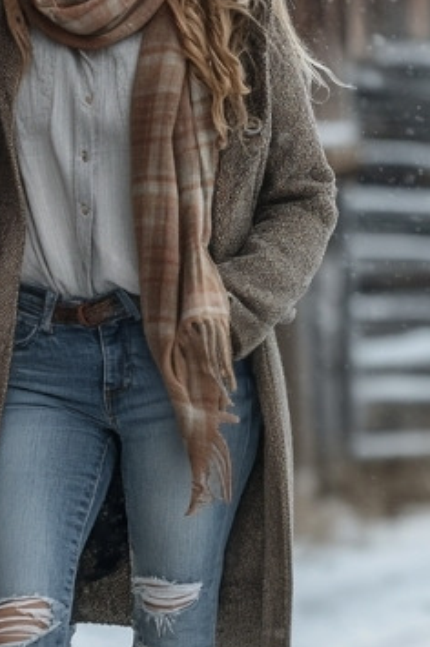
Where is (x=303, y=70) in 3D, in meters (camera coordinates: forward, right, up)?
(5.89, 0.15, 0.43)

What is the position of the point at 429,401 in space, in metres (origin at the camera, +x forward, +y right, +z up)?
(22.89, 1.42, -0.52)

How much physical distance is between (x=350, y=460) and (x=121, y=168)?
16.6 meters

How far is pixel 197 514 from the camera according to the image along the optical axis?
5.56m

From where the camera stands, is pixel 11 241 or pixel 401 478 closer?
pixel 11 241

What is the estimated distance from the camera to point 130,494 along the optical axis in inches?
221

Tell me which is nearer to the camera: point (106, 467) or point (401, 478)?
point (106, 467)

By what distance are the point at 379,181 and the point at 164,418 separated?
1719 cm

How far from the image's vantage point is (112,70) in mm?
5551

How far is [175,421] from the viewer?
5.56 m

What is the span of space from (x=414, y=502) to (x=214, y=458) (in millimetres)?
16512

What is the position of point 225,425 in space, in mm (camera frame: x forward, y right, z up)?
(5704, 17, -168)

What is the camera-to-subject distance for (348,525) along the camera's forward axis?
20.5 metres

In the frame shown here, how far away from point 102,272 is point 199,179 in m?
0.22

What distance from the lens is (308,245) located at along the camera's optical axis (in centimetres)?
579

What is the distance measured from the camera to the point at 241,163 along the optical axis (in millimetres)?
5707

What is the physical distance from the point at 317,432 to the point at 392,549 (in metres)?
2.42

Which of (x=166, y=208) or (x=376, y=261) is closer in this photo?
(x=166, y=208)

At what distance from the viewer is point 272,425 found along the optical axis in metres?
5.79

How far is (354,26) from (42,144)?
1600 cm

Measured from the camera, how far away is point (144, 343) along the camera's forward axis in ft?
18.2
